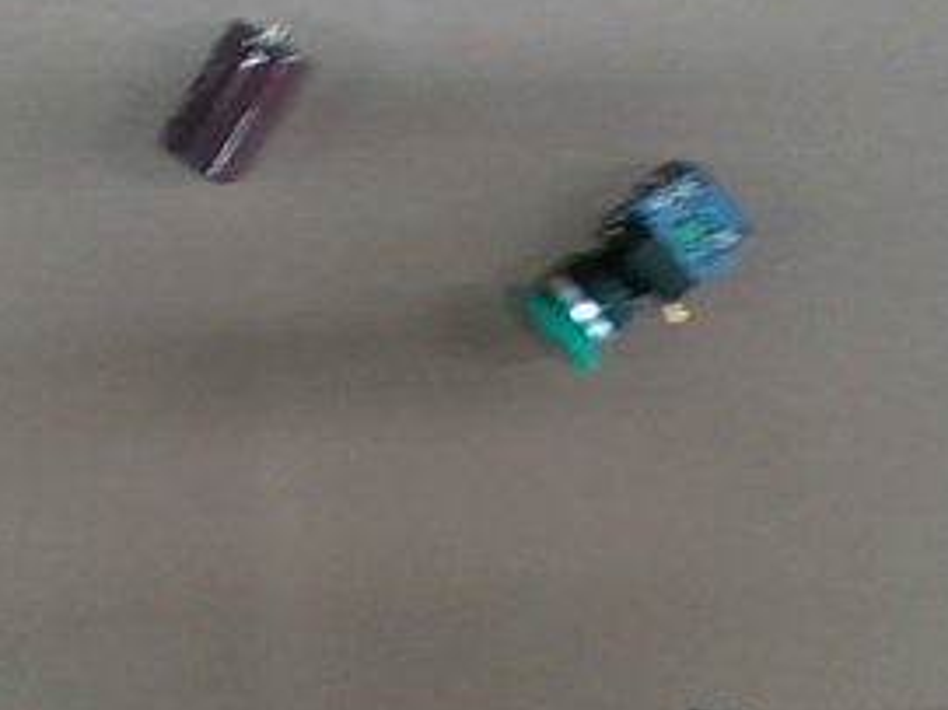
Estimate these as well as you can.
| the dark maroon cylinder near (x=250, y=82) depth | 46 centimeters |
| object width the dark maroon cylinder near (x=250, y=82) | 3 centimeters |
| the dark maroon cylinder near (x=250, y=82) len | 6 centimeters |
